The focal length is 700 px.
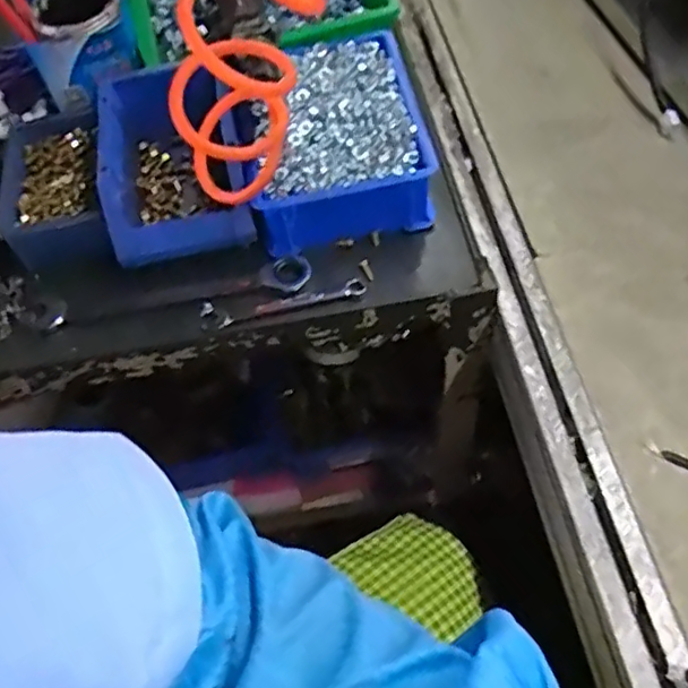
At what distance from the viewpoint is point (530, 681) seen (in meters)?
0.276

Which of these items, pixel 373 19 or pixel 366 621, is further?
pixel 373 19

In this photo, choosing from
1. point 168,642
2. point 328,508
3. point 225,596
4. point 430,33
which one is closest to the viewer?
point 168,642

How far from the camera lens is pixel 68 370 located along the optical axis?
54.9 cm

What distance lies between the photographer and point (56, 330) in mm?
570

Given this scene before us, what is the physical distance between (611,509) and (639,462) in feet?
0.137

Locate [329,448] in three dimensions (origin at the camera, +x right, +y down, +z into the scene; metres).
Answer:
(-0.018, 0.134, 0.897)

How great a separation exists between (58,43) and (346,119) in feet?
0.944

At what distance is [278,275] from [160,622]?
13.76 inches

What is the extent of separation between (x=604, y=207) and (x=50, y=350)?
0.474 metres

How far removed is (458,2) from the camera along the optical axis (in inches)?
31.48

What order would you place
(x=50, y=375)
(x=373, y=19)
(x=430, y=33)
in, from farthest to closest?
1. (x=430, y=33)
2. (x=373, y=19)
3. (x=50, y=375)

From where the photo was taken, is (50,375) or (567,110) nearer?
(50,375)

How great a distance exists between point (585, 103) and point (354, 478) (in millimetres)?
510

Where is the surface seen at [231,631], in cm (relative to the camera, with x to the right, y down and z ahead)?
(-4.8, 12.3, 30.1)

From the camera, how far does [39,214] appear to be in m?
0.605

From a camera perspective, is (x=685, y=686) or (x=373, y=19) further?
(x=373, y=19)

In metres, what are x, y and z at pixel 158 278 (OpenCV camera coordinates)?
(-0.151, -0.053, 0.572)

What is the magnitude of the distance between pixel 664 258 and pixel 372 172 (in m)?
0.243

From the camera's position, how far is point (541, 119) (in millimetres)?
671

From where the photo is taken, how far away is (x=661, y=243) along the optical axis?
568 mm

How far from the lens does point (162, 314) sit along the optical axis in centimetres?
56.1

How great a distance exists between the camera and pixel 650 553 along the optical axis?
17.36 inches
